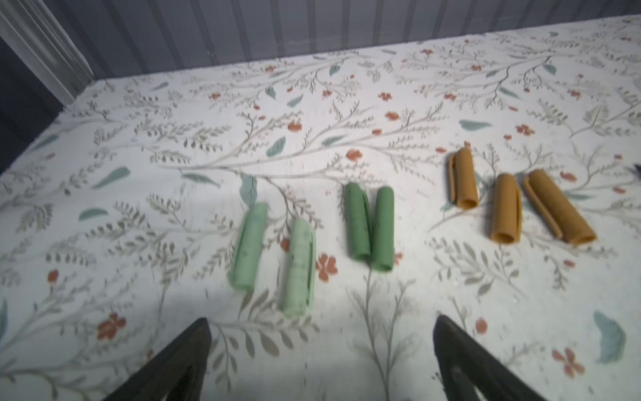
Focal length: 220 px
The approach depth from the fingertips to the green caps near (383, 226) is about 5.9 centimetres.
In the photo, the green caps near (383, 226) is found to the right of the gripper.
